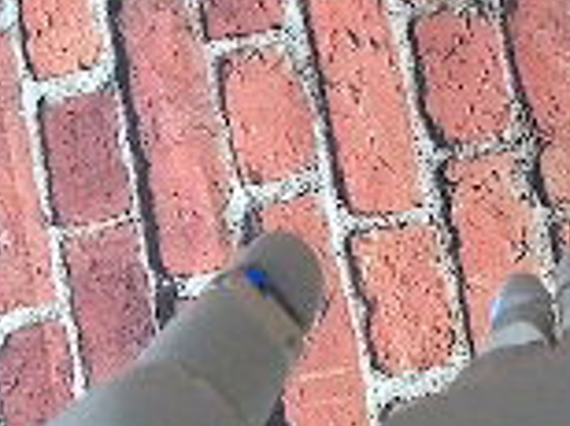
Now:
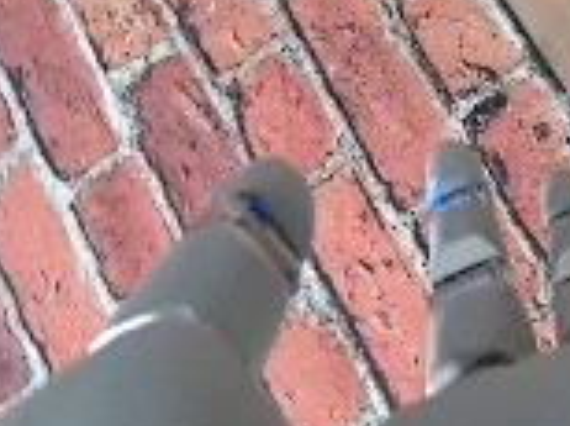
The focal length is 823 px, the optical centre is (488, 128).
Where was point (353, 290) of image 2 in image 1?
[333, 62]
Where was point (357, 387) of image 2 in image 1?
[308, 145]
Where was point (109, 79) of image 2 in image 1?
out of view
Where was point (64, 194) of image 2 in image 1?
out of view
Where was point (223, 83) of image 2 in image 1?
out of view
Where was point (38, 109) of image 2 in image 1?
out of view
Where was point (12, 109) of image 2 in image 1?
out of view
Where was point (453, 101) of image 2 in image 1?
out of view
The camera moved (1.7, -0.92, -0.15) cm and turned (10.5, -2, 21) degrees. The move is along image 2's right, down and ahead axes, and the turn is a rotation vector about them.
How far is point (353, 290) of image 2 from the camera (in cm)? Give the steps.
Same point in image 1: (333, 62)
Lens distortion: small, but non-square pixels can throw off triangulation
Depth ≈ 57.0 cm
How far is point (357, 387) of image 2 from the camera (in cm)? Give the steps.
Same point in image 1: (308, 145)
Lens distortion: small, but non-square pixels can throw off triangulation
Depth ≈ 55.9 cm
